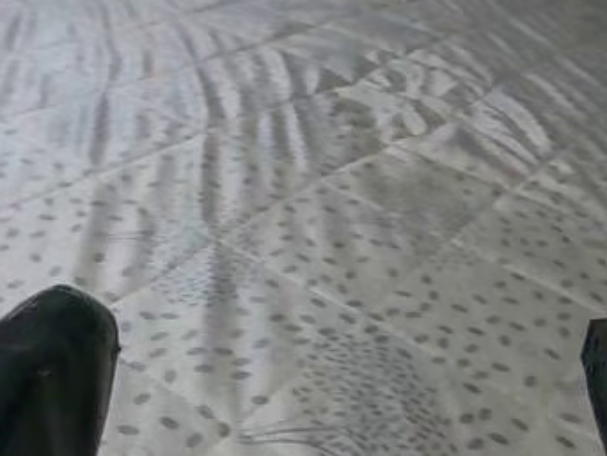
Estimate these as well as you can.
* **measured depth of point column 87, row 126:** 0.495 meters
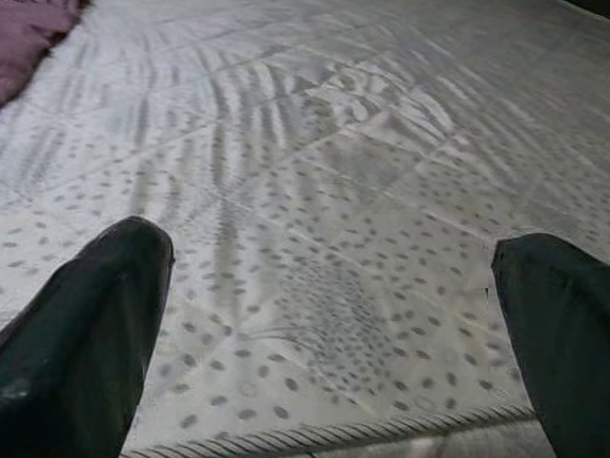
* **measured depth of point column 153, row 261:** 0.087 meters
